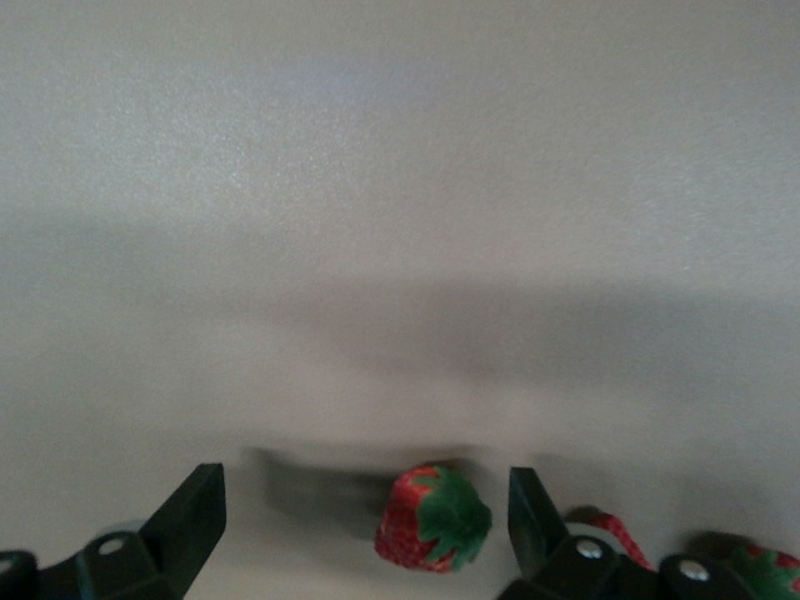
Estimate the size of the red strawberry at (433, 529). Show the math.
True span ≈ 3.0 cm
Opposite edges: (419, 569), (454, 472)
Span in pixels = sqrt((454 - 419)^2 + (569 - 472)^2) = 103 px
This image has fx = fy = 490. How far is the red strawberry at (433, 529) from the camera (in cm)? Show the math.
Depth = focal length * true span / span in pixels = 490 * 3.0 / 103 = 14.3 cm
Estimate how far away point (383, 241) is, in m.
0.15
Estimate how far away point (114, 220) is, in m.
0.15
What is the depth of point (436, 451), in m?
0.16
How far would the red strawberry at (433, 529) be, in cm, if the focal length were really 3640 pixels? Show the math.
Depth = focal length * true span / span in pixels = 3640 * 3.0 / 103 = 106.0 cm
